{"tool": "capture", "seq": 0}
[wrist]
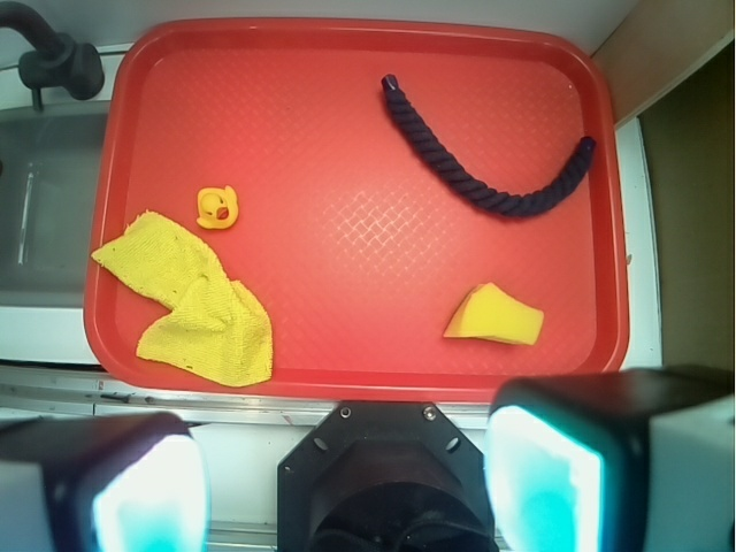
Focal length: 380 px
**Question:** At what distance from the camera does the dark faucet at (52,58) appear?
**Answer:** 27.6 cm

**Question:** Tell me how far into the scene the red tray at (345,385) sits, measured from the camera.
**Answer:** 27.3 cm

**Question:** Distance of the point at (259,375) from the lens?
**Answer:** 27.3 cm

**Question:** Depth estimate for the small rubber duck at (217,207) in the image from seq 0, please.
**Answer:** 27.9 cm

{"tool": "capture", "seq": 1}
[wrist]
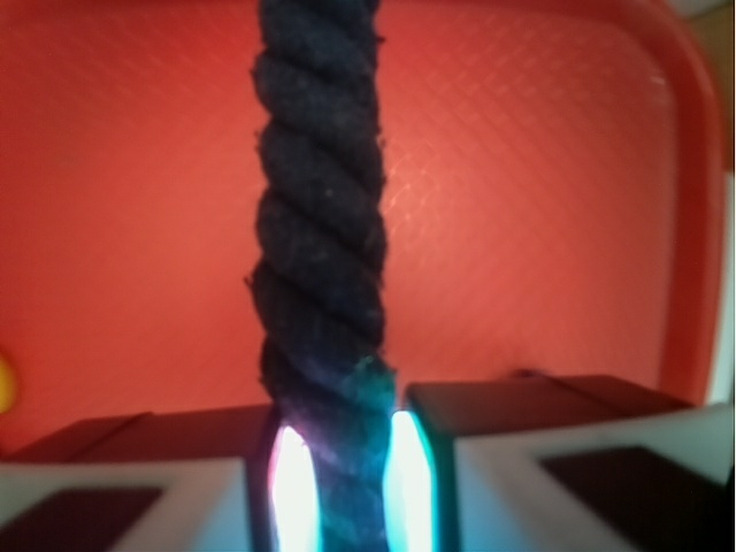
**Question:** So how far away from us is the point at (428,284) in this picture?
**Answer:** 15.1 cm

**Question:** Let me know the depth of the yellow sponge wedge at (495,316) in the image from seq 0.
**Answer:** 26.2 cm

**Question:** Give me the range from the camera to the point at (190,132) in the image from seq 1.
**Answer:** 13.7 cm

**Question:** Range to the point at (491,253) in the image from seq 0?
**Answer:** 29.3 cm

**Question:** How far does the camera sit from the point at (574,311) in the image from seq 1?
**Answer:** 15.5 cm

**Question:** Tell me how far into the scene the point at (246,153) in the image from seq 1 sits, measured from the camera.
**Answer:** 13.9 cm

